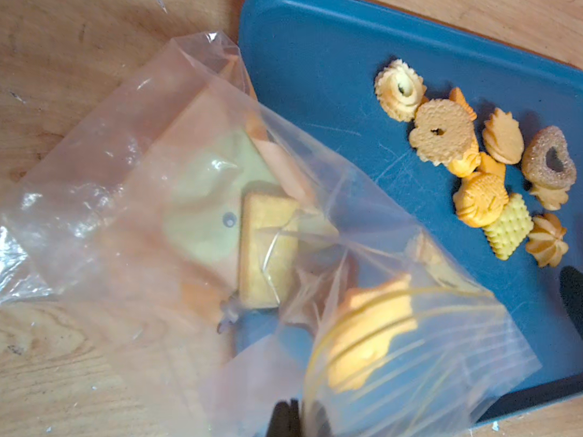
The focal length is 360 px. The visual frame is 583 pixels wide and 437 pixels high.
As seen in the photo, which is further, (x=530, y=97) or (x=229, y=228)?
(x=530, y=97)

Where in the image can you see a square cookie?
(266, 251)

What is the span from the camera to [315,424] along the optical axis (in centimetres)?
8.3

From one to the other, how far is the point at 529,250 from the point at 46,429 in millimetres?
336

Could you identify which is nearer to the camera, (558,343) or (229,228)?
(229,228)

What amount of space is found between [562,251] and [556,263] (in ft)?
0.040

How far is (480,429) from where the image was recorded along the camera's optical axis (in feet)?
0.869

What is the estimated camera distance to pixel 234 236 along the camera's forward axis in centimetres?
19.0

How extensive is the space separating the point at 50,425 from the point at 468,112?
0.288m

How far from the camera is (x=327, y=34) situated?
9.38 inches

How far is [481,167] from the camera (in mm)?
266

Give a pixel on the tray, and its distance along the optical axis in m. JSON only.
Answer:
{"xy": [317, 49], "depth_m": 0.234}

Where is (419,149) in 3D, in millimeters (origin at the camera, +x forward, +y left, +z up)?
(245, -89, 44)

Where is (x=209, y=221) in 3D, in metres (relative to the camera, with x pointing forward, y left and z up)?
(0.188, 0.042, -0.001)

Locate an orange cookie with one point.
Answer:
(367,334)

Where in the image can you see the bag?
(128,173)

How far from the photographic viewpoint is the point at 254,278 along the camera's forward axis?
190mm

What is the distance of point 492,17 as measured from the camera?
0.309 m

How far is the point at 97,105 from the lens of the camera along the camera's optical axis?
0.609 ft

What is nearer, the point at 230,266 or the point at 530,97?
the point at 230,266

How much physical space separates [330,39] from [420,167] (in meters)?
0.103
